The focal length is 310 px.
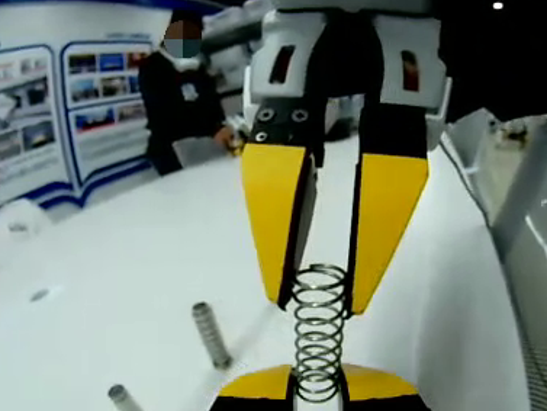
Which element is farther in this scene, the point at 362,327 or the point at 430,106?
the point at 362,327

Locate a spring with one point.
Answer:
(321, 331)

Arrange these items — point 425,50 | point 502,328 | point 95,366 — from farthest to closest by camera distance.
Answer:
point 95,366 > point 502,328 > point 425,50

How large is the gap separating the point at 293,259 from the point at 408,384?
0.173 feet

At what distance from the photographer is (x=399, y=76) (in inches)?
3.91

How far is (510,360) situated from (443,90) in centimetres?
19.2

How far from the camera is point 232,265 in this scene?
38.5cm

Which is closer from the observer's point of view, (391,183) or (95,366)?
(391,183)

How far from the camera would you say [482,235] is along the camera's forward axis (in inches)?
12.92

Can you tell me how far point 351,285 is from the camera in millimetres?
79

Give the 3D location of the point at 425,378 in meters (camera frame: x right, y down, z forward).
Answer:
(0.099, 0.116, 0.164)

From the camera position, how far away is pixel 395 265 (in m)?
0.313

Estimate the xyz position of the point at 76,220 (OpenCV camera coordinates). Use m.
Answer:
(-0.642, 0.038, 0.848)

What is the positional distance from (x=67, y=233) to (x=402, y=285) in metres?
0.841

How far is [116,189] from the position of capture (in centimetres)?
227.5

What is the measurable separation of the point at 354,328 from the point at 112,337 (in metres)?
0.240

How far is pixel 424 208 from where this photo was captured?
0.455 metres

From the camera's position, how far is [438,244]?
13.09 inches
